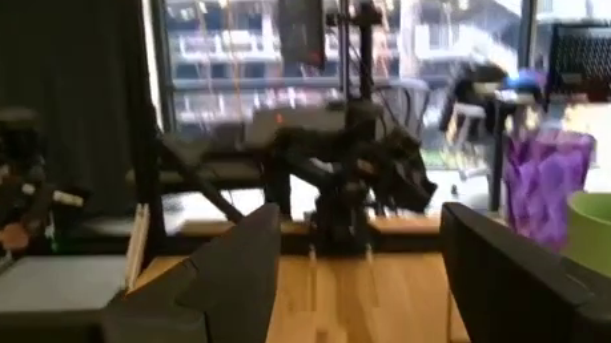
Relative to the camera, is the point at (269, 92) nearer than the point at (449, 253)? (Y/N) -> N
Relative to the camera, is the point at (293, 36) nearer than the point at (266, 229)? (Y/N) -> N
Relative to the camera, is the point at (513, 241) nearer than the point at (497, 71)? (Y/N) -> Y
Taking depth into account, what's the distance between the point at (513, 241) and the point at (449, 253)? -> ~0.02 metres
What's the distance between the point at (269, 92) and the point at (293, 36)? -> roughly 2.70 metres
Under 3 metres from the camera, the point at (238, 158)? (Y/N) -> Y
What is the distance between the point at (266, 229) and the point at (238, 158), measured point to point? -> Around 1.29 metres.
